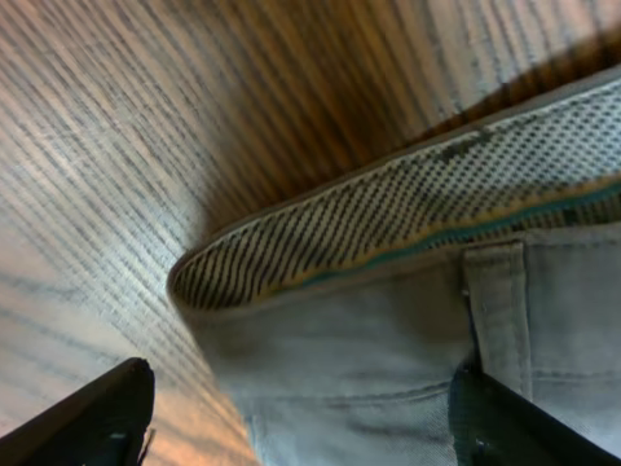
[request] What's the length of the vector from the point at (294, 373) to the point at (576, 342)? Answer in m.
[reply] About 0.069 metres
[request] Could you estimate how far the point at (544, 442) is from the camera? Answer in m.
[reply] About 0.062 metres
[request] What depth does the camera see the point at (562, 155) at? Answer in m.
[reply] About 0.088 metres
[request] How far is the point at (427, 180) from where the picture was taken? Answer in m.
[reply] About 0.092 metres
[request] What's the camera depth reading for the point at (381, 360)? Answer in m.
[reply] About 0.104 metres
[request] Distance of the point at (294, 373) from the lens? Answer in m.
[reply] About 0.107 metres
